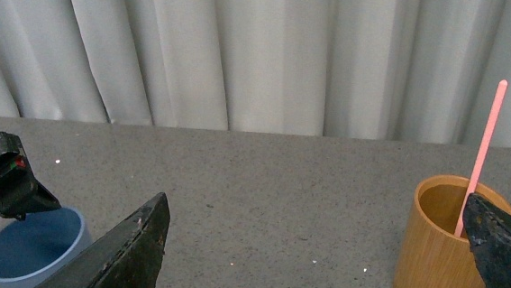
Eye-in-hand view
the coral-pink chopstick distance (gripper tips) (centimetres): 28.3
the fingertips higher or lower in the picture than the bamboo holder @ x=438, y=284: higher
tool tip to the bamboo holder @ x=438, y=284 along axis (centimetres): 12.0
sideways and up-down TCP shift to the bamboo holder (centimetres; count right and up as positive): [12.8, -20.6]
